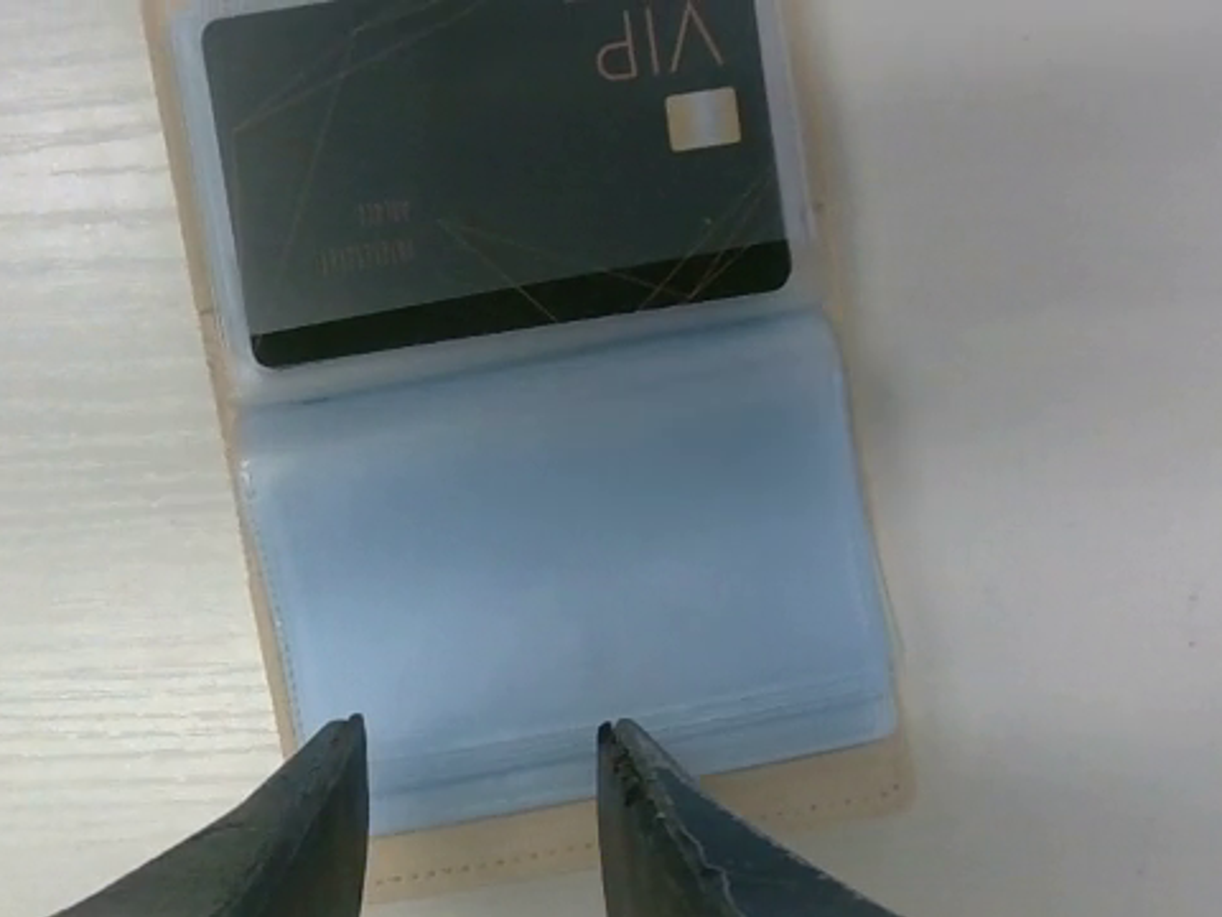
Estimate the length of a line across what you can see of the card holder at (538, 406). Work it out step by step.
Actual size: about 10.0 cm
Edge pixels: (232, 457), (838, 349)
Size in the image = sqrt((838 - 232)^2 + (457 - 349)^2) = 616 px
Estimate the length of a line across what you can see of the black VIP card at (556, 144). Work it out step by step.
Actual size: about 8.6 cm
Edge pixels: (228, 196), (767, 112)
Size in the image = sqrt((767 - 228)^2 + (196 - 112)^2) = 546 px
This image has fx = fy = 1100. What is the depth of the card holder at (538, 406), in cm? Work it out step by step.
Distance = focal length * actual size / size in the image = 1100 * 10.0 / 616 = 17.9 cm
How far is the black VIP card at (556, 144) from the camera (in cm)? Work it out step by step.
Distance = focal length * actual size / size in the image = 1100 * 8.6 / 546 = 17.3 cm
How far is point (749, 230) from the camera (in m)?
0.175
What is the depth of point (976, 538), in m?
0.186
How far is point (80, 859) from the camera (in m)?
0.190
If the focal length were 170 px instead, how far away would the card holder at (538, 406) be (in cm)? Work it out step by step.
Distance = focal length * actual size / size in the image = 170 * 10.0 / 616 = 2.8 cm
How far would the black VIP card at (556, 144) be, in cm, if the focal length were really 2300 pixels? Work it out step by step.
Distance = focal length * actual size / size in the image = 2300 * 8.6 / 546 = 36.2 cm
